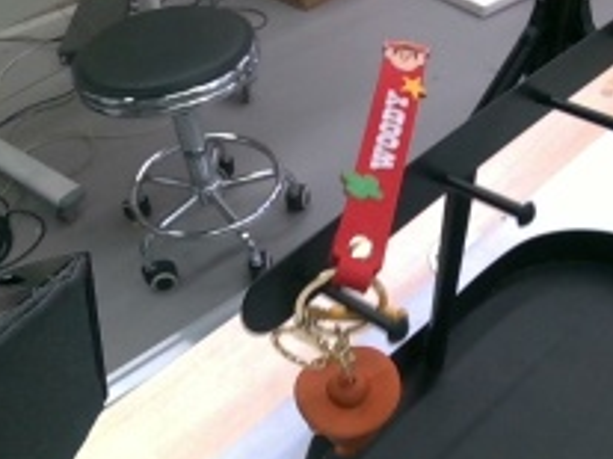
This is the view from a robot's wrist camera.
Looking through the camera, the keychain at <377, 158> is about twenty-one centimetres away.
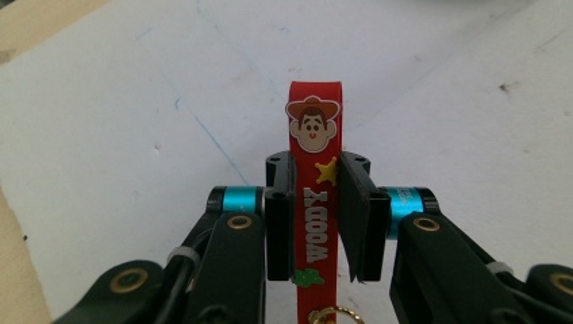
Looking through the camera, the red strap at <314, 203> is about ten centimetres away.
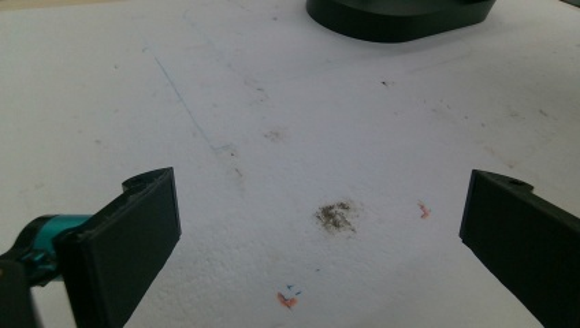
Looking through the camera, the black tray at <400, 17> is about thirty-one centimetres away.
